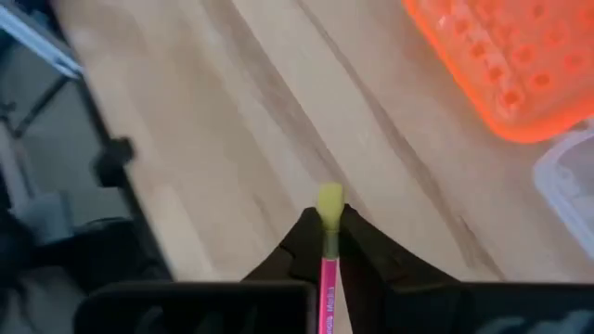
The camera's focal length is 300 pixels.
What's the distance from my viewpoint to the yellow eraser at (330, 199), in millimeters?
About 102 mm.
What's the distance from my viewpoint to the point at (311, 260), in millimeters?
About 67 mm.
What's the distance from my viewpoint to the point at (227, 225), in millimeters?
About 240 mm.
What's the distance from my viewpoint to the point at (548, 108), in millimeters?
About 156 mm.
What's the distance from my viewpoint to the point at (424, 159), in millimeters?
About 183 mm.
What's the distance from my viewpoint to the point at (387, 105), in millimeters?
About 193 mm.
